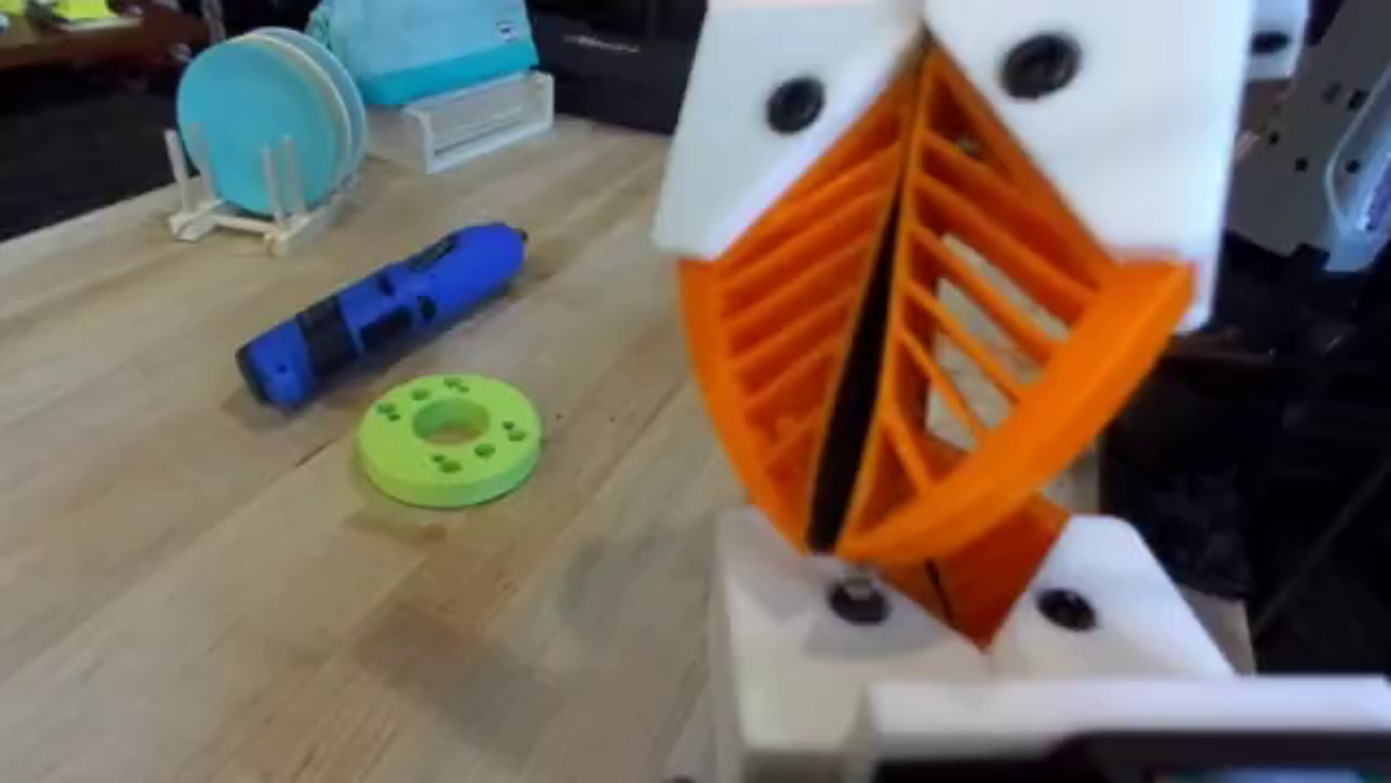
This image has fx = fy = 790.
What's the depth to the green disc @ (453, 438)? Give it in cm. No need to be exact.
about 41 centimeters
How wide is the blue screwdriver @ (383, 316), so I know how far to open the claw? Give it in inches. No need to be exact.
about 2 inches
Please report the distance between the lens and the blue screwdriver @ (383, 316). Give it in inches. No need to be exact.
about 18 inches
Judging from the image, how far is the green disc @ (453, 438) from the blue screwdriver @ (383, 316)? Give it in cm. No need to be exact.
about 9 centimeters
